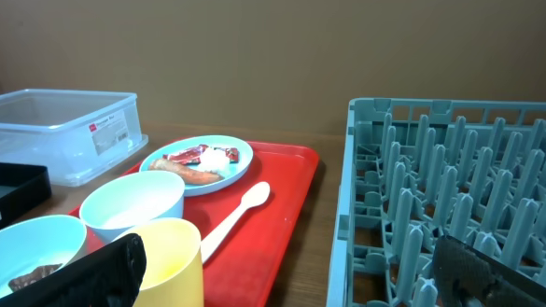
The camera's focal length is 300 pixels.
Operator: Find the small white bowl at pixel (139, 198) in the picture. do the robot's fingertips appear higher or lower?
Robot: lower
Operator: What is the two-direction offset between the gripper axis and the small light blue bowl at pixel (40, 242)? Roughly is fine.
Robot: 11 in to the left; 7 in down
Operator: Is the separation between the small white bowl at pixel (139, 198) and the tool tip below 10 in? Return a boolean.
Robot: false
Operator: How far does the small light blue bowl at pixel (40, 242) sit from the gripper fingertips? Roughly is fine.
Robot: approx. 15 in
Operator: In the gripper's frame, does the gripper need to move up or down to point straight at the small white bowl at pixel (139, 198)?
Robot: down
